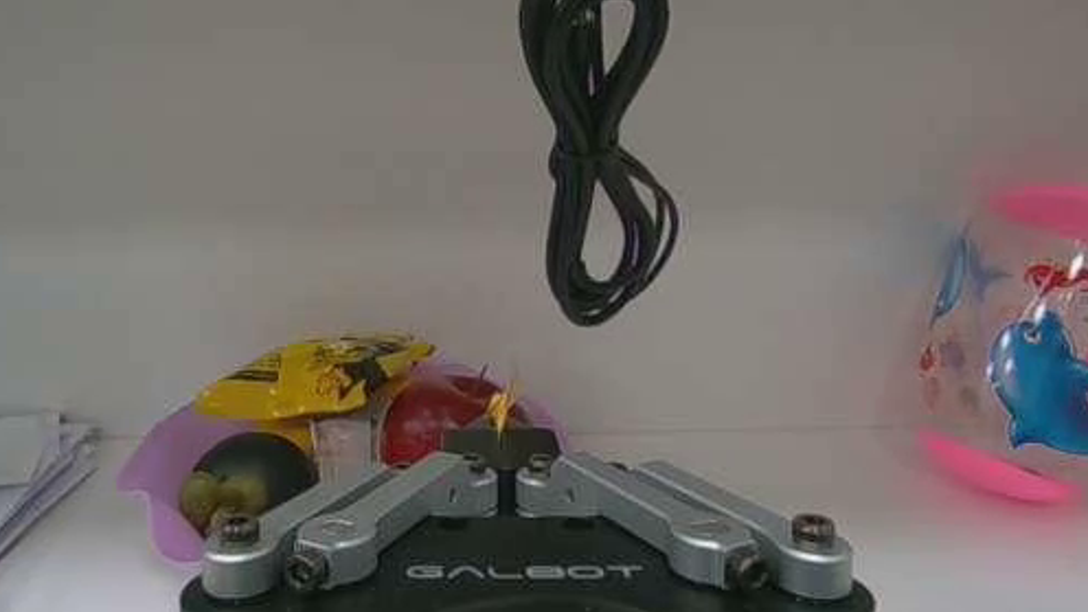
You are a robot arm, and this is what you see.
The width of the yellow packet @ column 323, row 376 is 39 millimetres.
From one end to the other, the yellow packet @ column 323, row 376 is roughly 102 millimetres.
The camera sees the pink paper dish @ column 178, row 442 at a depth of 436 millimetres.
